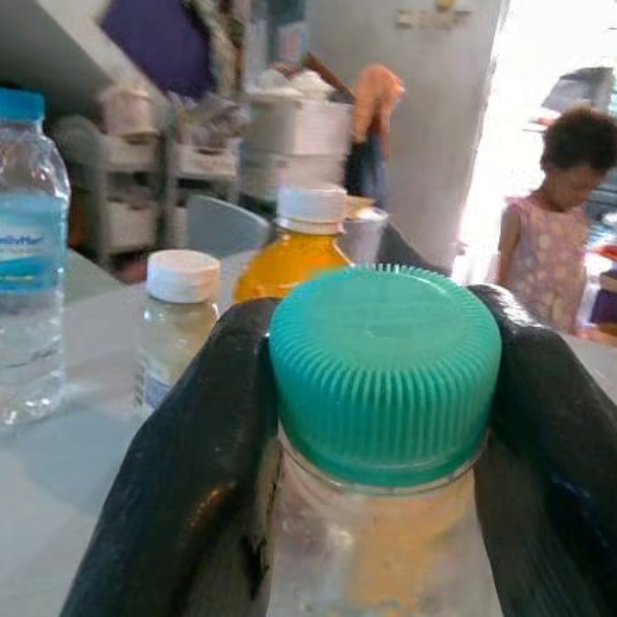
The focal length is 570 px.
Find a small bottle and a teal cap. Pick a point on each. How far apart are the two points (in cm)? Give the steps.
Small bottle: pixel (182, 276), depth: about 30.9 cm
Teal cap: pixel (387, 351), depth: about 7.0 cm
Offset in the image plane: about 8.3 cm
Depth offset = 30.9 - 7.0 = 23.9 cm
Distance = sqrt(offset in the image plane^2 + depth offset^2) = sqrt(8.3^2 + 23.9^2) = 25.3 cm
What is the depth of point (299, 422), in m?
0.072
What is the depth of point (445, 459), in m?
0.071
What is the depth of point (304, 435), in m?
0.072
